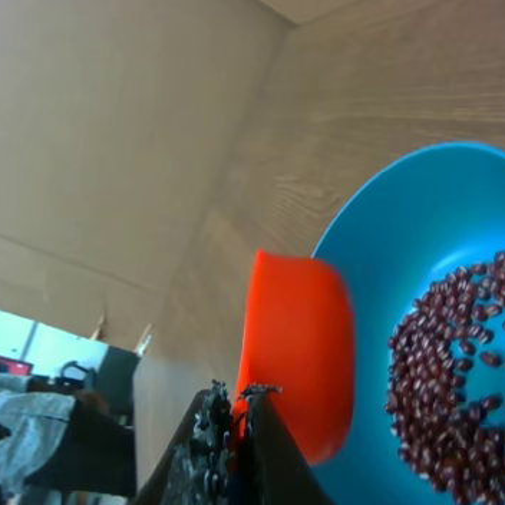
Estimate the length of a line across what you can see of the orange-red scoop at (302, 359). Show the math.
Physical size ≈ 3.0 cm
Edge pixels: (242, 352), (353, 366)
Apparent size = √((353 - 242)² + (366 - 352)²) = 112 px
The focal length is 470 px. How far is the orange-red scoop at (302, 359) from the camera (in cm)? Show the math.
Distance = focal length · physical size / apparent size = 470 · 3.0 / 112 = 12.6 cm
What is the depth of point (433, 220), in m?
0.242
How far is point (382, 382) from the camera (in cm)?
26.2
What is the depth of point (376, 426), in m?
0.246
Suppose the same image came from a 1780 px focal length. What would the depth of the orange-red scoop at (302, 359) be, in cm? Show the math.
Distance = focal length · physical size / apparent size = 1780 · 3.0 / 112 = 47.7 cm
